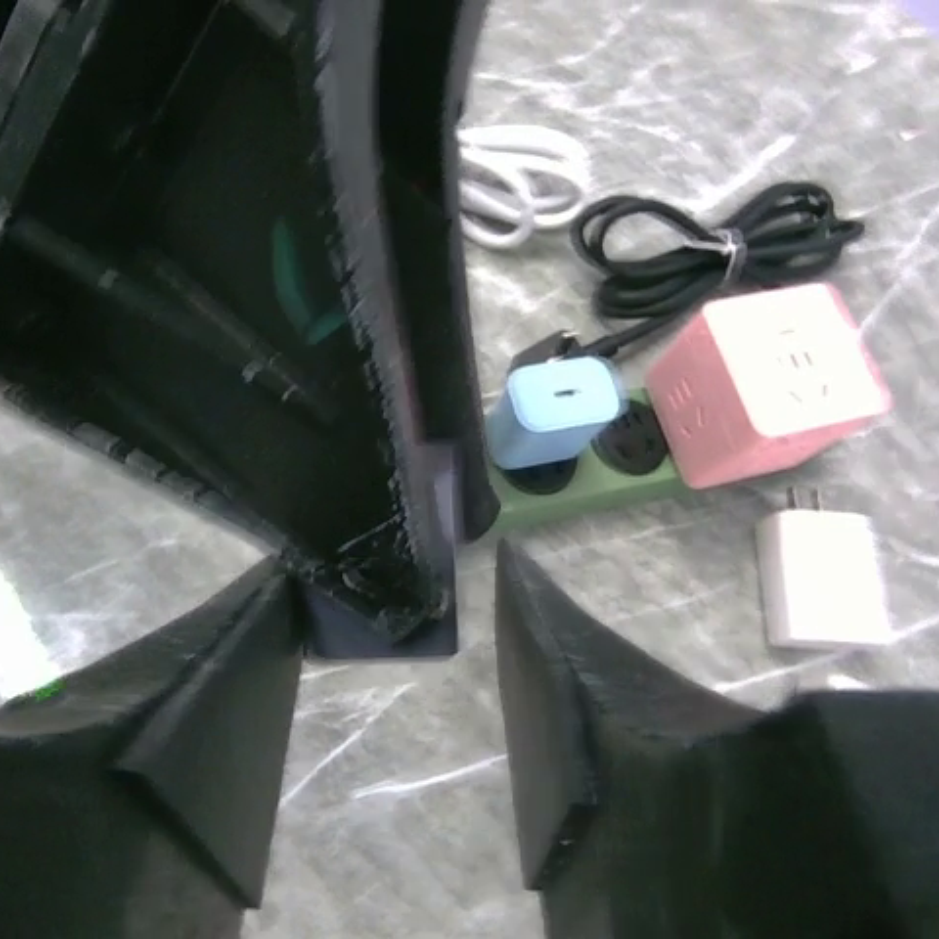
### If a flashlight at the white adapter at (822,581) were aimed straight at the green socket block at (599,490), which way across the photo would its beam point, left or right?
Left

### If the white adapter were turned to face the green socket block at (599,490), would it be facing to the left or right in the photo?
Left

